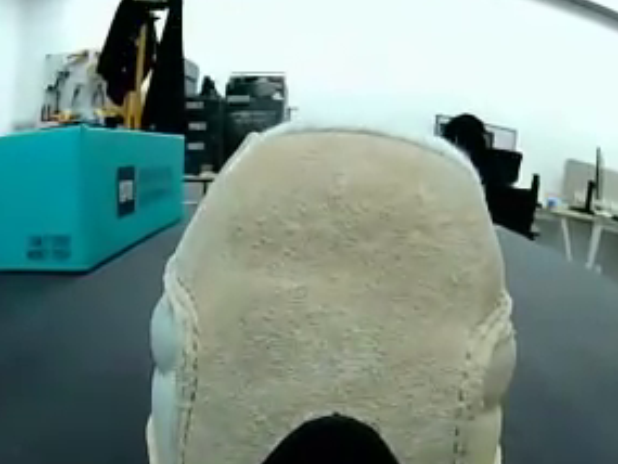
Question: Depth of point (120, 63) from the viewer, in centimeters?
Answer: 221.1 centimeters

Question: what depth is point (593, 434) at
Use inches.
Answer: 7.1 inches

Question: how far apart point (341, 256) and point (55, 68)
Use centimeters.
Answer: 382.6 centimeters

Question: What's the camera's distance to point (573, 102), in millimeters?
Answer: 3028 millimeters

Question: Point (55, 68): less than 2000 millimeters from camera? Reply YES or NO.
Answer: NO

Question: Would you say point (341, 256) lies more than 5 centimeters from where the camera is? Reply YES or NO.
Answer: YES

